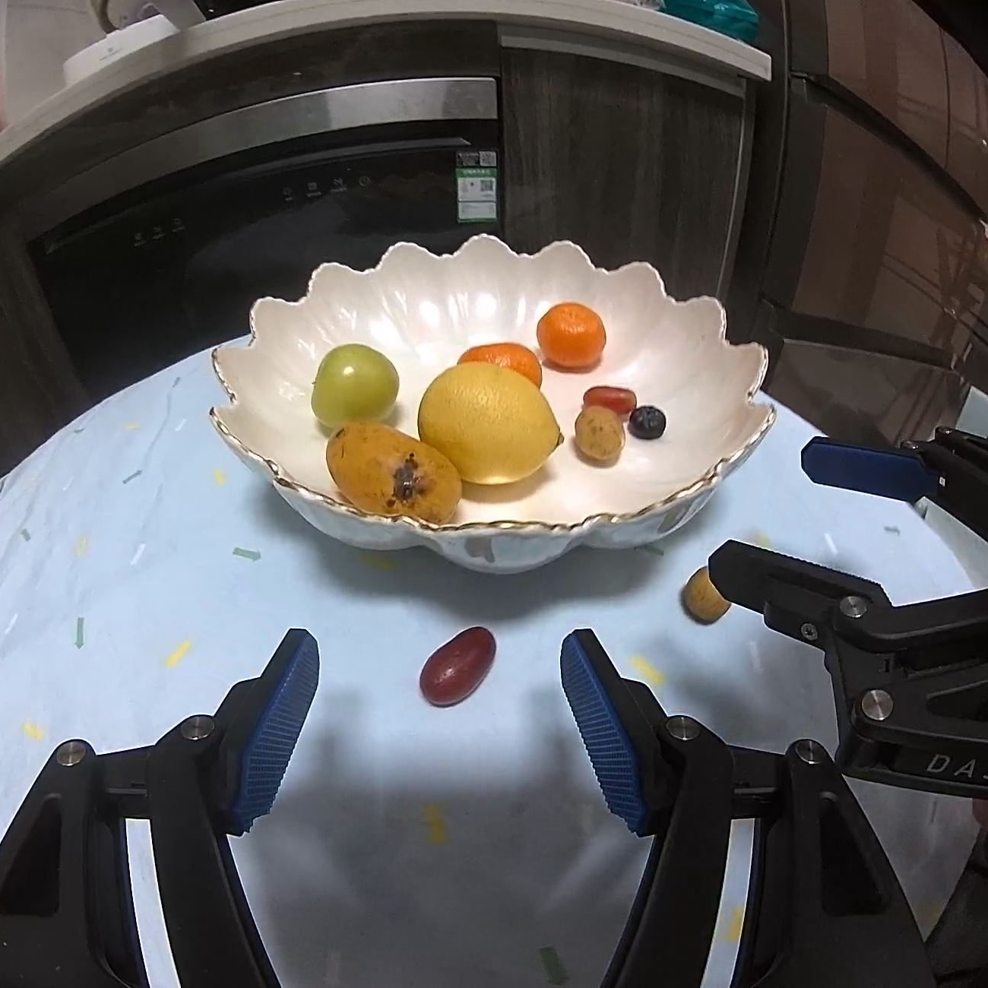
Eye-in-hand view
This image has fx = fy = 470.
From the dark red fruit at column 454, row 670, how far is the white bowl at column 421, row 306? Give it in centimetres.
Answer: 25.5 cm
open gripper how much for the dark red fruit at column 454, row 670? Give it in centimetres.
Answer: Best guess: 1.9 cm.
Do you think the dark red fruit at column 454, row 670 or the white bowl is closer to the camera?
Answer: Going with the dark red fruit.
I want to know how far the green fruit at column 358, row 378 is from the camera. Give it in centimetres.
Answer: Its depth is about 22.3 cm.
